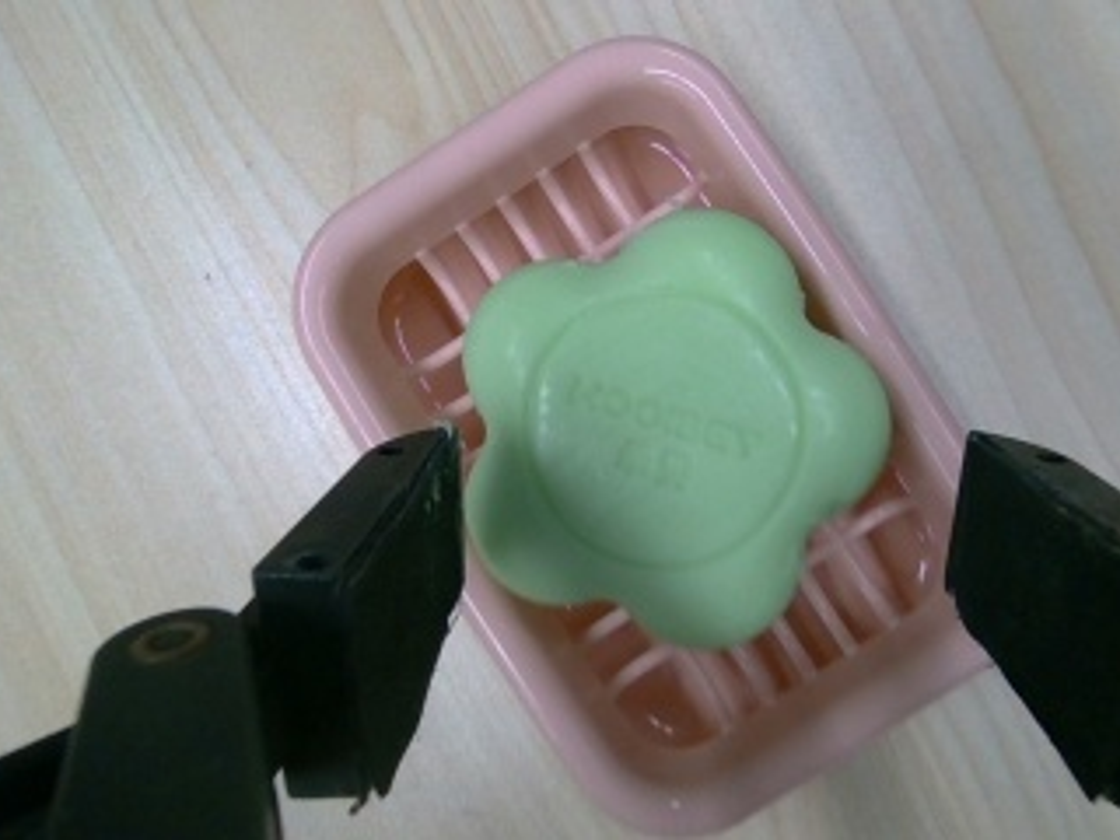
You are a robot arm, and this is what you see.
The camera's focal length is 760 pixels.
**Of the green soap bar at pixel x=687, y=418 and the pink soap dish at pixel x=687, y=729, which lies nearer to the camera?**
the green soap bar

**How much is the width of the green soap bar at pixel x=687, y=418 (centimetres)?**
roughly 5.9 centimetres

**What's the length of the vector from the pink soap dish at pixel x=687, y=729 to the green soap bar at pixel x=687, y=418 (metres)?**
roughly 0.061 metres

